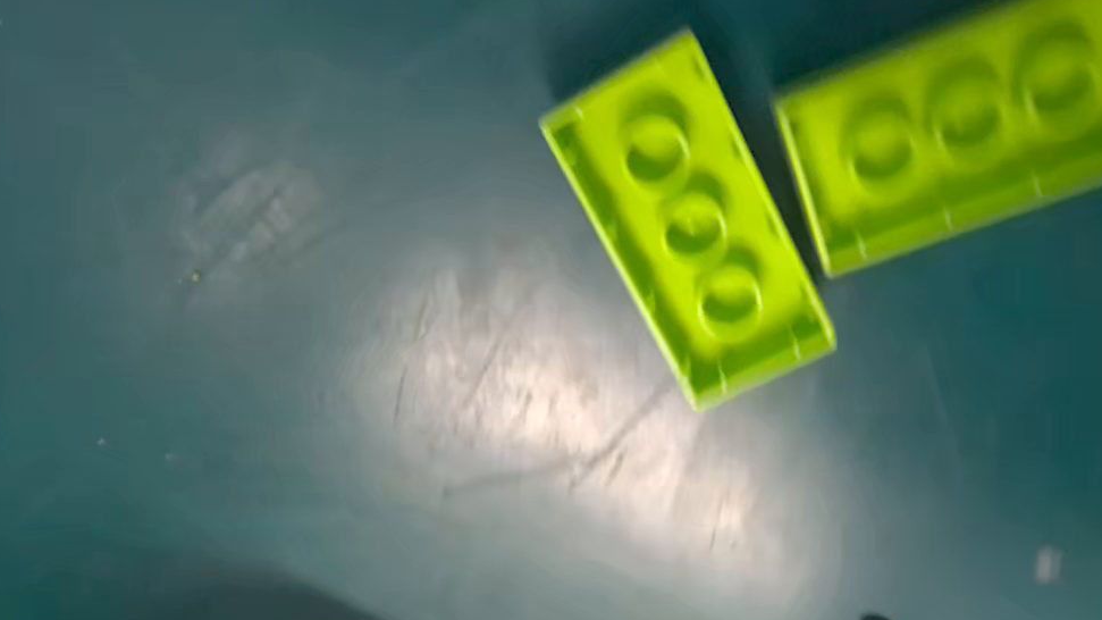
**Question:** Find the true width of the loose green brick at column 687, row 219. (Unit: mm)
**Answer:** Best guess: 33 millimeters.

**Question:** What is the true length of the loose green brick at column 687, row 219, not its size in pixels (mm)?
**Answer:** around 66 millimeters

